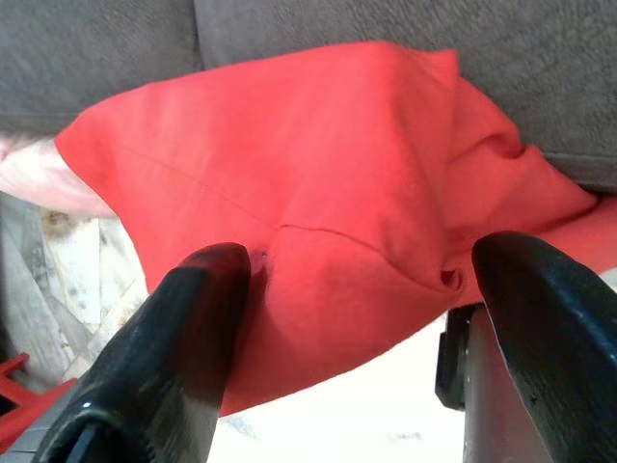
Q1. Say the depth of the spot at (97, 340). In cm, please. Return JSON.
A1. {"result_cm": 104.1}

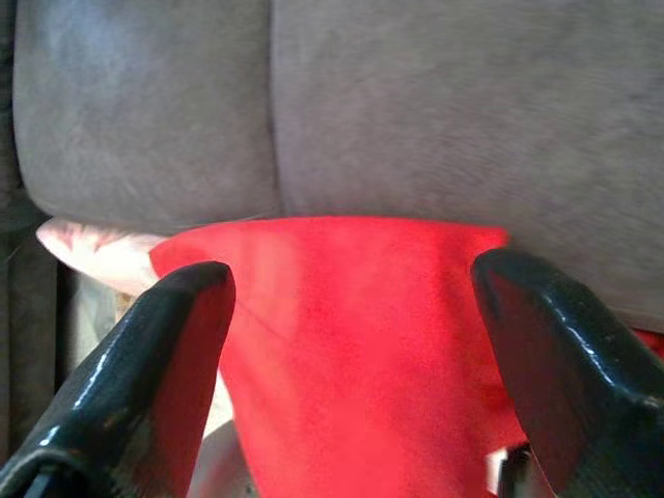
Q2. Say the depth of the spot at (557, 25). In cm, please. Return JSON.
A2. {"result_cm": 19.3}

